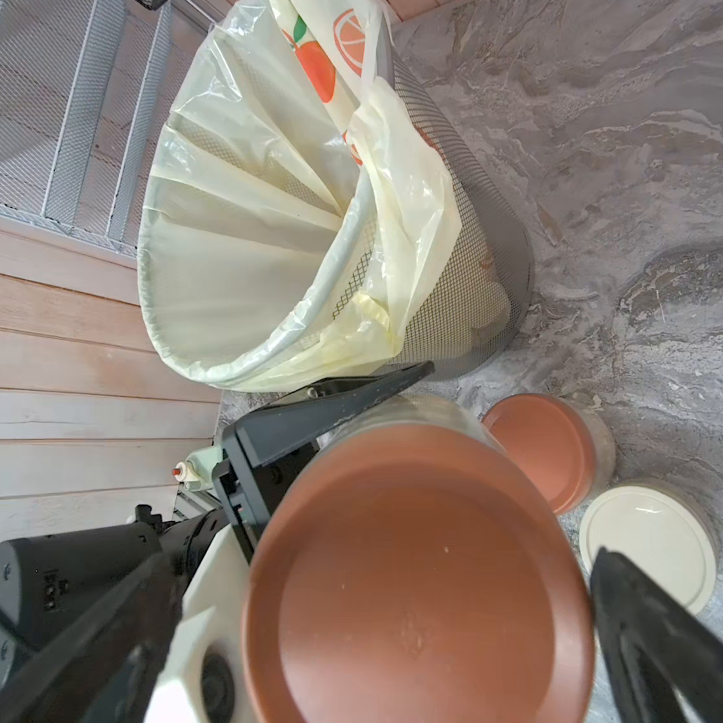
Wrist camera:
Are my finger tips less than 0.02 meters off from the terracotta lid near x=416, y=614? Yes.
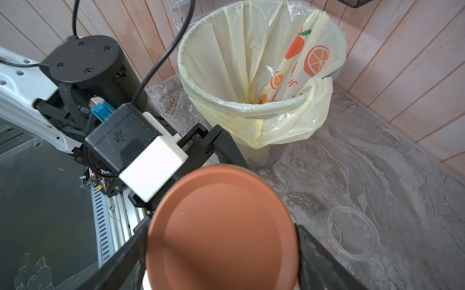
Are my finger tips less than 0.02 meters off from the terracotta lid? Yes.
